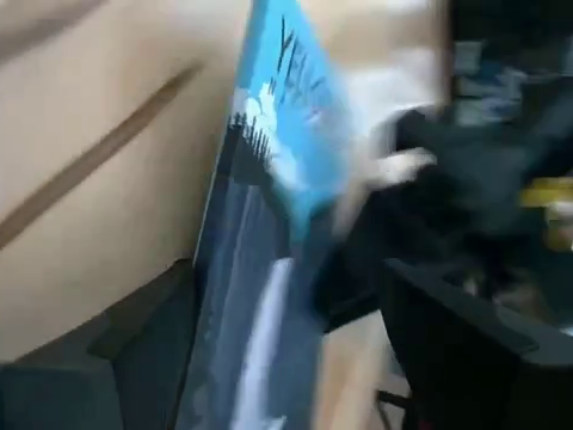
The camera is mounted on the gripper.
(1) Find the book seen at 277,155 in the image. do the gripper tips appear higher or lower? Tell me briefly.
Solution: In the image, the gripper tips appear lower than the book seen at 277,155.
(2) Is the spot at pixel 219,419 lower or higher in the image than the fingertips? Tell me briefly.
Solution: The spot at pixel 219,419 is lower in the image.
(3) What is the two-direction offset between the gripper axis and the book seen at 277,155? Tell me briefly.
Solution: 3 mm to the left and 31 mm up.
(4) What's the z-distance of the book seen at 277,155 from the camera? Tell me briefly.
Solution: 118 mm.
